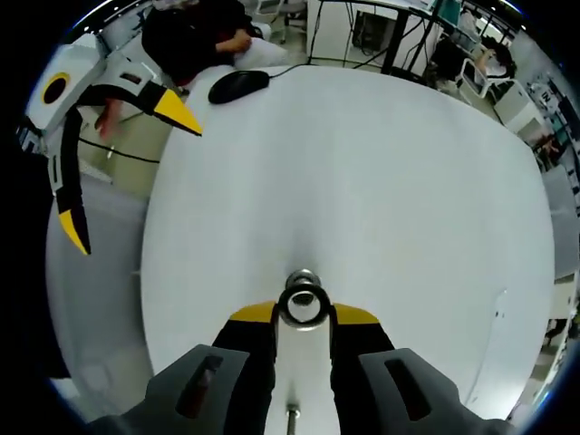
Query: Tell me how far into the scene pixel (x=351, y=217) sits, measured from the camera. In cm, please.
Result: about 20.6 centimeters
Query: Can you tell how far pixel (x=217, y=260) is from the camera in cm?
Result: about 19.9 centimeters
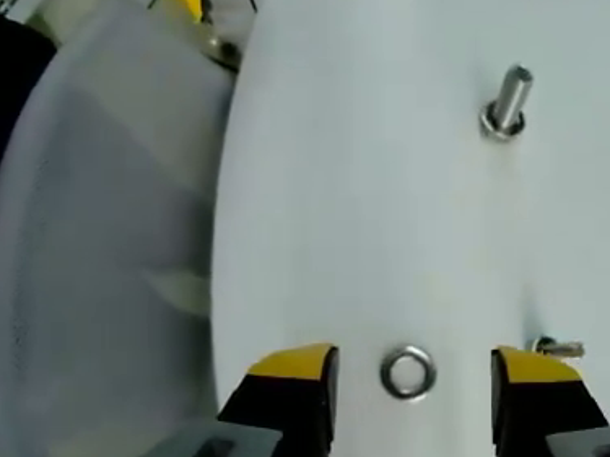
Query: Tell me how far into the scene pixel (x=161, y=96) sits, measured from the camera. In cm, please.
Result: about 25.7 centimeters
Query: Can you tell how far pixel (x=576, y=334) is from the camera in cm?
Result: about 16.9 centimeters
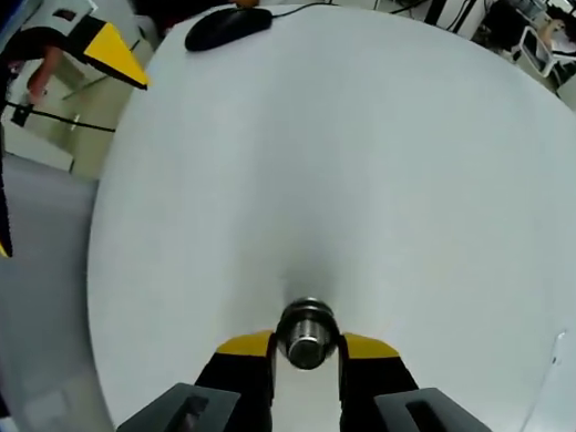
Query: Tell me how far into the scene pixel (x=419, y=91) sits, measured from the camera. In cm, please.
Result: about 18.6 centimeters
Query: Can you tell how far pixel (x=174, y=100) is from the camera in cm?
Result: about 20.6 centimeters
